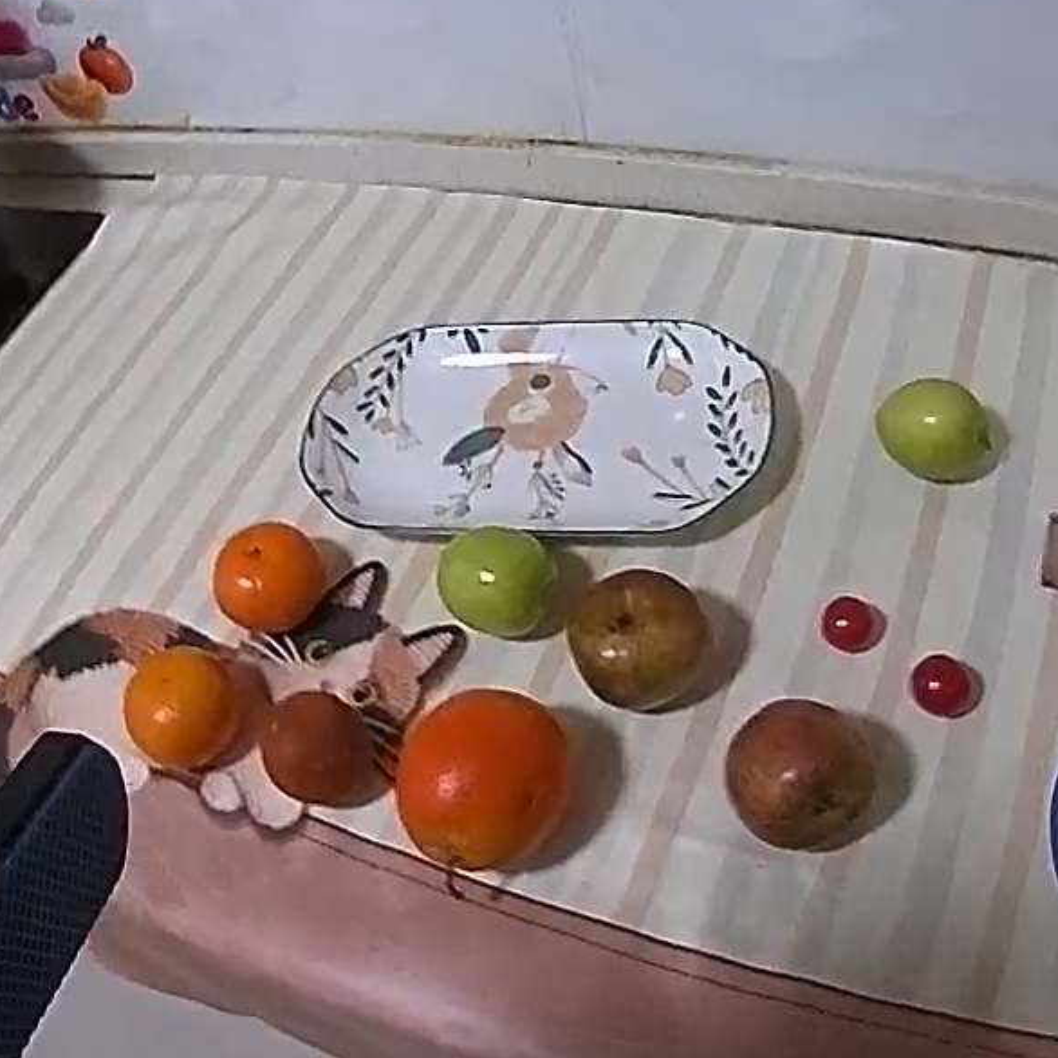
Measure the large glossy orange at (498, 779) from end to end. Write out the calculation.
True span ~ 7.5 cm
Edge pixels: (396, 779), (569, 779)
Apparent span = 569 - 396 = 173 px
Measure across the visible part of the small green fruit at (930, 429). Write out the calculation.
True span ~ 6.2 cm
Edge pixels: (876, 429), (992, 429)
Apparent span = 992 - 876 = 116 px
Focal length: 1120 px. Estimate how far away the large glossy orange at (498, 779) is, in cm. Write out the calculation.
Depth = focal length * true span / apparent span = 1120 * 7.5 / 173 = 48.6 cm
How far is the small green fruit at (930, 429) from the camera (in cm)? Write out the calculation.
Depth = focal length * true span / apparent span = 1120 * 6.2 / 116 = 59.9 cm
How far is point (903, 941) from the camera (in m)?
0.430
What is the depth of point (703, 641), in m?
0.508
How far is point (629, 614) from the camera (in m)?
0.504
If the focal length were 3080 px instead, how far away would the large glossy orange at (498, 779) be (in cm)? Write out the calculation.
Depth = focal length * true span / apparent span = 3080 * 7.5 / 173 = 133.5 cm
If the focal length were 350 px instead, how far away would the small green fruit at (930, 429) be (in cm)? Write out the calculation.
Depth = focal length * true span / apparent span = 350 * 6.2 / 116 = 18.7 cm
